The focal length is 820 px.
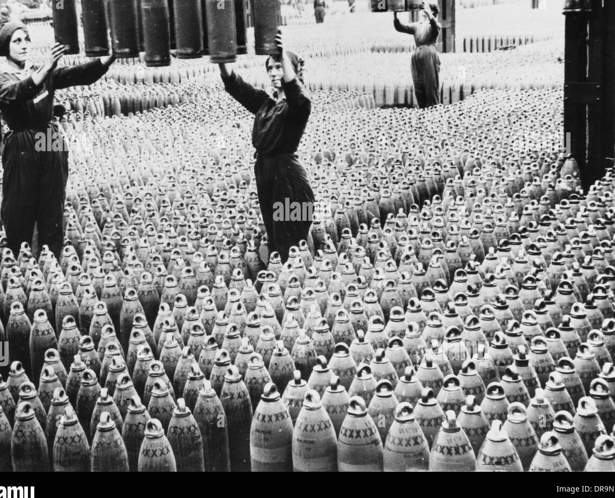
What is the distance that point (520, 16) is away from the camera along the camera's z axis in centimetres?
2166

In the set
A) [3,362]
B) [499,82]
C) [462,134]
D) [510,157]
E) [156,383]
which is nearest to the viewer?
[156,383]

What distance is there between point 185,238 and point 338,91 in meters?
6.73

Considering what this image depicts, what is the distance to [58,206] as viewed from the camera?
4.55 metres

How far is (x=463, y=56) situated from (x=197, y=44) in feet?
39.4

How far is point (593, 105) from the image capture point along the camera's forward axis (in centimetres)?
618

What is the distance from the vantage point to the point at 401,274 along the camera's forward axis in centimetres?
344

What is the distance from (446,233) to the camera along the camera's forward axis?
4.31 meters

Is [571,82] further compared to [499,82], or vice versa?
[499,82]

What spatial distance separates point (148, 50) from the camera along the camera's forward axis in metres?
3.09

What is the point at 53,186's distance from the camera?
4545mm

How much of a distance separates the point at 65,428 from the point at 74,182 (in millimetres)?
3575

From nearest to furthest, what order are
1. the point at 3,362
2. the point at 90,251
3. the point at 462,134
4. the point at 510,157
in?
the point at 3,362 → the point at 90,251 → the point at 510,157 → the point at 462,134

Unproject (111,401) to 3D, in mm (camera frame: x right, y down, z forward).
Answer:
(-565, 441, 2377)

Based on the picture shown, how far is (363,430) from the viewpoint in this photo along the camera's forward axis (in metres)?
2.14

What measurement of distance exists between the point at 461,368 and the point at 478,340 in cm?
23

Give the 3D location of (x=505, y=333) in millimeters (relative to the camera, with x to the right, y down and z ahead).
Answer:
(650, 278, 2710)

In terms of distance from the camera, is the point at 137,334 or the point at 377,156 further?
the point at 377,156

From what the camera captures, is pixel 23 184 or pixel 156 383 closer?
pixel 156 383

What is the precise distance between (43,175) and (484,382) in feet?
9.72

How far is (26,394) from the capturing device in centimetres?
236

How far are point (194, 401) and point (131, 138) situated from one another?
5.18 meters

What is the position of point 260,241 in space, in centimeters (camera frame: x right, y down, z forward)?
(-26, -4, 459)
